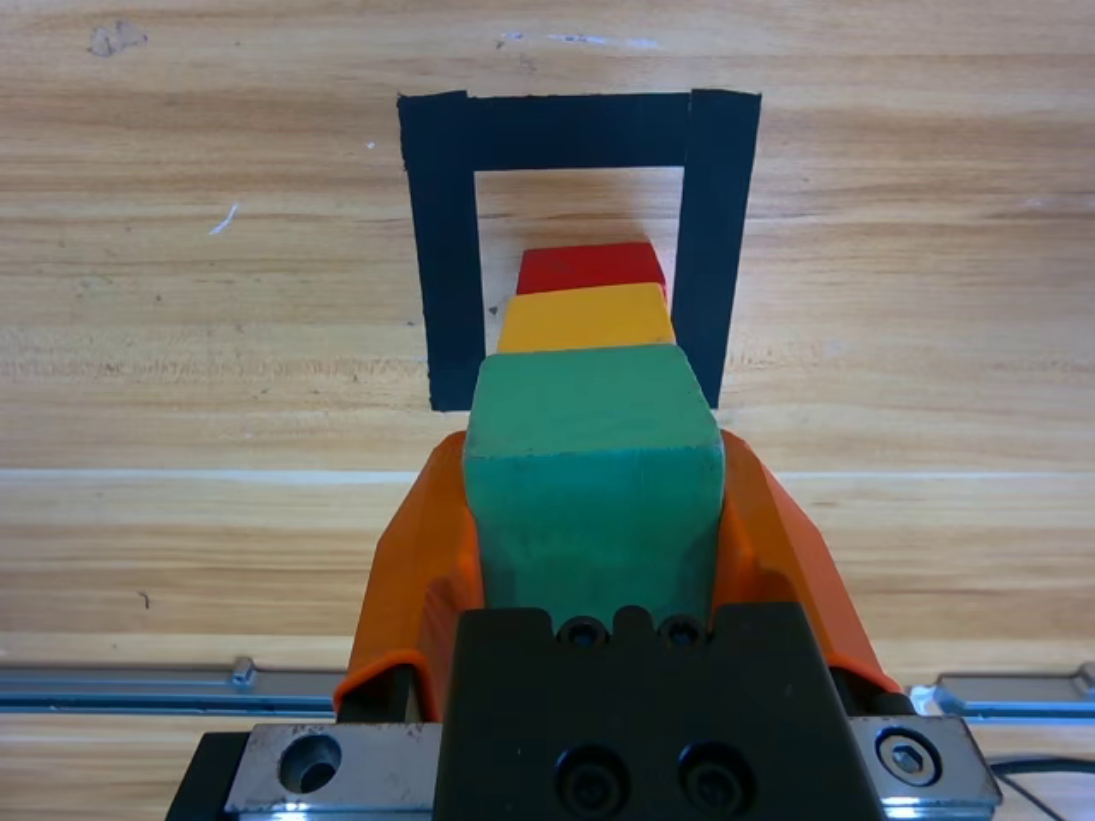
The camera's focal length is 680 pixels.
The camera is two hundred eight millimetres above the table.
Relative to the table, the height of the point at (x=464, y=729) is one hundred sixty-six millimetres.
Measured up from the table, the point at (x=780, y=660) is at one hundred fifty-eight millimetres.
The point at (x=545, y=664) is one hundred fifty-nine millimetres above the table.
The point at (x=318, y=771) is one hundred sixty-three millimetres above the table.
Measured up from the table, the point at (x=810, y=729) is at one hundred sixty-seven millimetres.
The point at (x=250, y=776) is one hundred sixty-six millimetres above the table.
